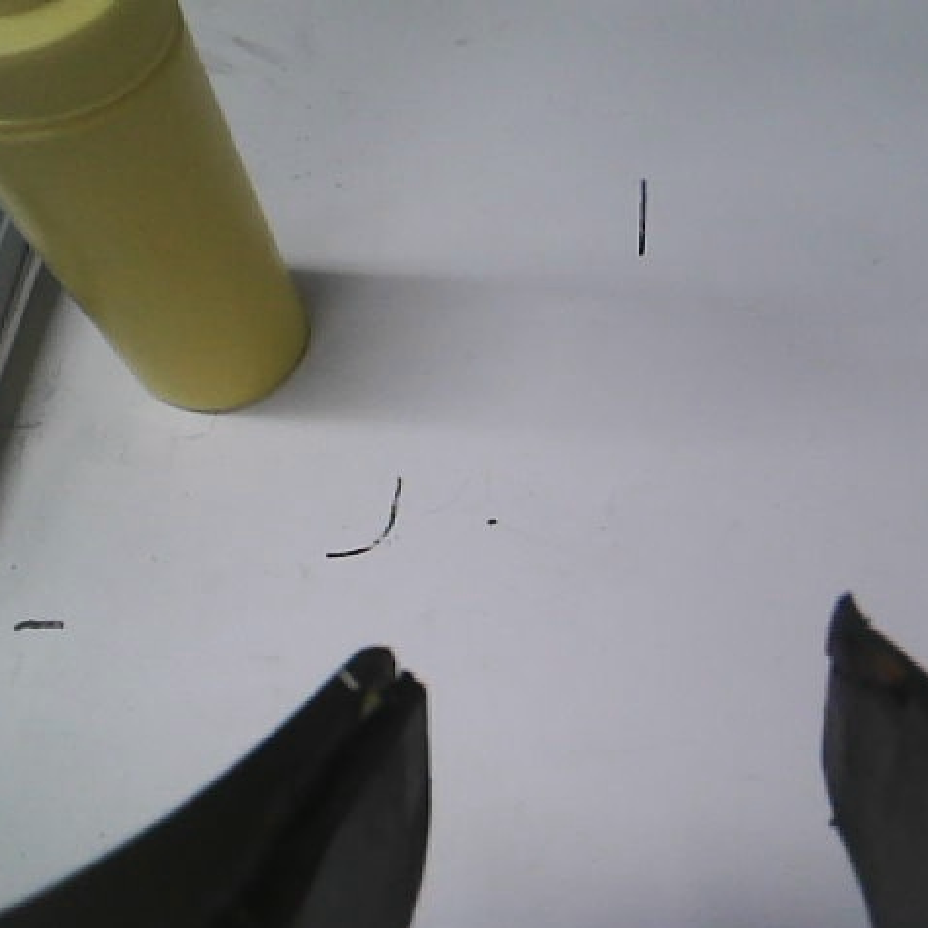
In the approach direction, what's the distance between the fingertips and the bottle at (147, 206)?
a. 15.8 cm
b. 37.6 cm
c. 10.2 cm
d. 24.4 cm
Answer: a
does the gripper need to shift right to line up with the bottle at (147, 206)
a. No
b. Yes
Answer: a
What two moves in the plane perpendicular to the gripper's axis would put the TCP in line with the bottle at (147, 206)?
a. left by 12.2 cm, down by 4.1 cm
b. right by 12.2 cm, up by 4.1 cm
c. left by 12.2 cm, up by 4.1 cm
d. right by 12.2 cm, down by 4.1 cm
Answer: c
